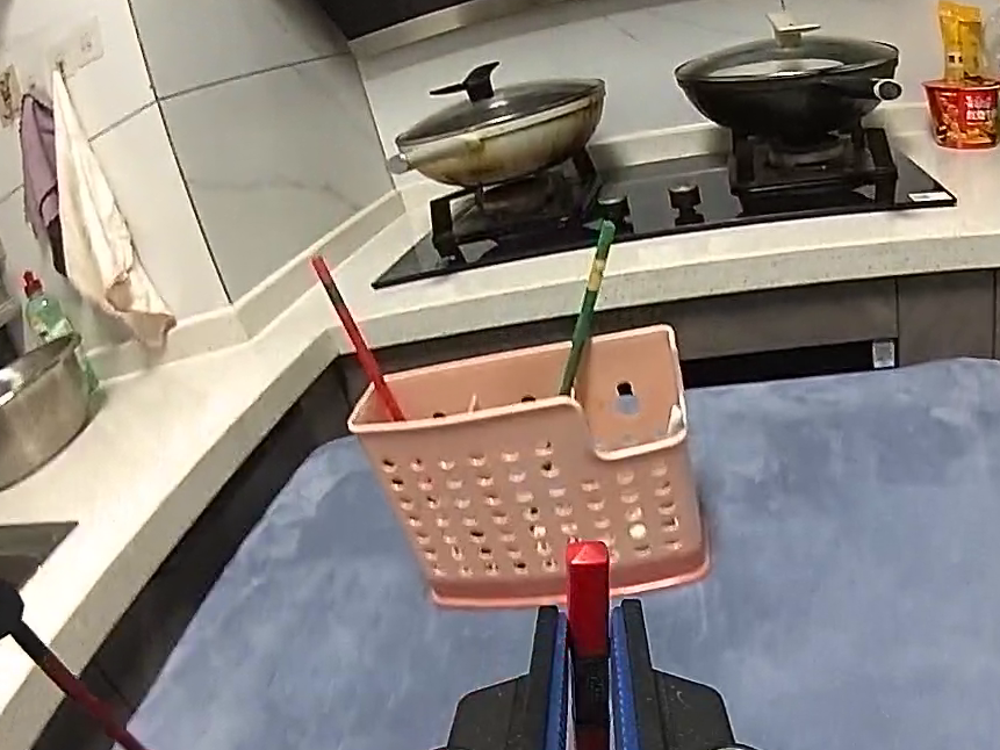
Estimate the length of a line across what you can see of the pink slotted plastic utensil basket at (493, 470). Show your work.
Actual size ≈ 18.0 cm
Edges: (392, 504), (688, 451)
Size in pixels = √((688 − 392)² + (504 − 451)²) = 301 px
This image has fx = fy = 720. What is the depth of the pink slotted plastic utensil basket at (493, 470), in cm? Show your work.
Depth = focal length × actual size ÷ size in pixels = 720 × 18.0 ÷ 301 = 43.1 cm
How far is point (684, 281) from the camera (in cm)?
75.5
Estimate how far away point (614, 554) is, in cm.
43.2
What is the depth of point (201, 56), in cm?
78.5
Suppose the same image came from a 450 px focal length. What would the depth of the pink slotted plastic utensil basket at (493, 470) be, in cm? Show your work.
Depth = focal length × actual size ÷ size in pixels = 450 × 18.0 ÷ 301 = 26.9 cm
